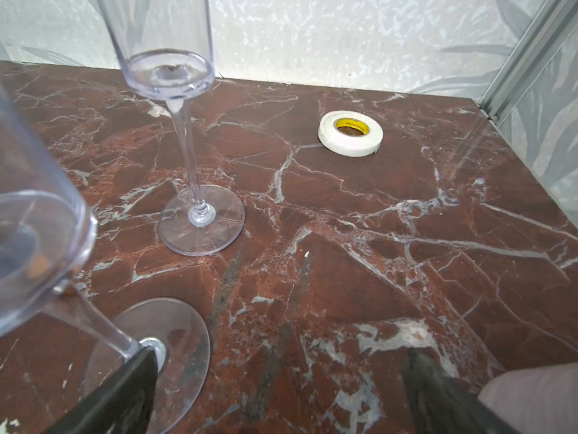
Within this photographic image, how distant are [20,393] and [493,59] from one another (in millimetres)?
606

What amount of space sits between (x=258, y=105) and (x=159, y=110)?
0.410ft

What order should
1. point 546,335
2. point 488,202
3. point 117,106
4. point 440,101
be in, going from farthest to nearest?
1. point 440,101
2. point 117,106
3. point 488,202
4. point 546,335

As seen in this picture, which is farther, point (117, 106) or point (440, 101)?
point (440, 101)

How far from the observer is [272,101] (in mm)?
334

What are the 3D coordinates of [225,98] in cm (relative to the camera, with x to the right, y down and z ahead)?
(-8.7, -15.2, 33.1)

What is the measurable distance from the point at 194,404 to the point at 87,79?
16.61 inches

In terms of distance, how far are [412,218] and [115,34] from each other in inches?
9.29

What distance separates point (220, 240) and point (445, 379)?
0.159 m

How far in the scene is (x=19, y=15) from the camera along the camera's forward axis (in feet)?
1.146

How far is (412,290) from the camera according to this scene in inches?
7.25

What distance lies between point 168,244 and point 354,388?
15.8 cm

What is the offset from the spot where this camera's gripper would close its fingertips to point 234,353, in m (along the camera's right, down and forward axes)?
(-0.028, 0.027, 0.054)

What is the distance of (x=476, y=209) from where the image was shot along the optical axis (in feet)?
0.789

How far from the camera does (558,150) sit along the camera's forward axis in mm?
332

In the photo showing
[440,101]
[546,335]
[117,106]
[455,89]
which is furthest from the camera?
[455,89]

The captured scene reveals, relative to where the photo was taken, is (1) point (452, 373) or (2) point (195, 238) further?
(2) point (195, 238)

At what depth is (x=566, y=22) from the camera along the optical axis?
1.063 feet

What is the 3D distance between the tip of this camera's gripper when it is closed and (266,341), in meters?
0.064

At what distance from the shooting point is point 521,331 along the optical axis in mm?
173

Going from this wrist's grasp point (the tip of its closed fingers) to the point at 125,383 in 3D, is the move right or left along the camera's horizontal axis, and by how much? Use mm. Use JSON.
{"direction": "left", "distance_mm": 44}

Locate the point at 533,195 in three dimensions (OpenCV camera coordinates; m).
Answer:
(0.246, -0.021, 0.259)

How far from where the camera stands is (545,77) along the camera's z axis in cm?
35.3

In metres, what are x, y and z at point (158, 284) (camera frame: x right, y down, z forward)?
(-0.094, 0.045, 0.169)

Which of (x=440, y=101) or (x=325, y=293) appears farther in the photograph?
(x=440, y=101)

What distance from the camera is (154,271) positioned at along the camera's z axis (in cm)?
17.4

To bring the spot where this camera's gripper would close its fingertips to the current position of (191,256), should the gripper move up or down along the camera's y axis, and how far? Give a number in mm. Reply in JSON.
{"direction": "up", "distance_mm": 22}
